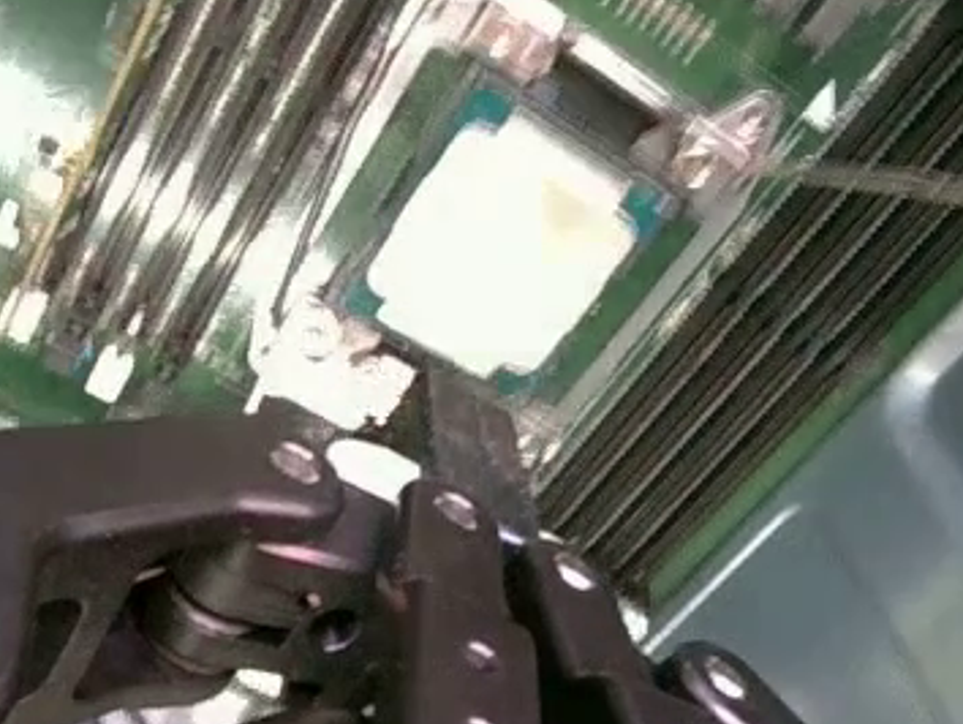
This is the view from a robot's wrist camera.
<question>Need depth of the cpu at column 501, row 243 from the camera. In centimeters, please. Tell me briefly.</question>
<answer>In camera coordinates, the cpu at column 501, row 243 has a depth of 21.5 cm.</answer>
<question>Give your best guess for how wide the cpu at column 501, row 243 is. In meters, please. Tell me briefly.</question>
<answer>The cpu at column 501, row 243 is approximately 0.044 m in width.</answer>
